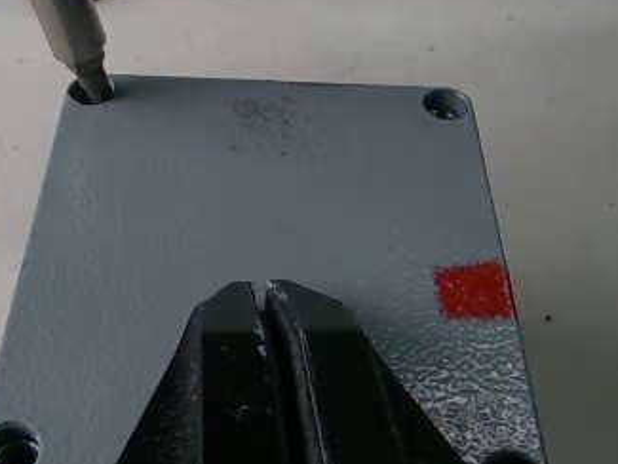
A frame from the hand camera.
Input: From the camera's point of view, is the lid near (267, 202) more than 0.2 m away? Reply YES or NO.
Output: NO
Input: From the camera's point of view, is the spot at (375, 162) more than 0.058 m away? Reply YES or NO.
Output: YES
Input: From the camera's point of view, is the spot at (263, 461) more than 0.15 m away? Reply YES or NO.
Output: NO
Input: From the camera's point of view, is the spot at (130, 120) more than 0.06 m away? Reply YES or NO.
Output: YES
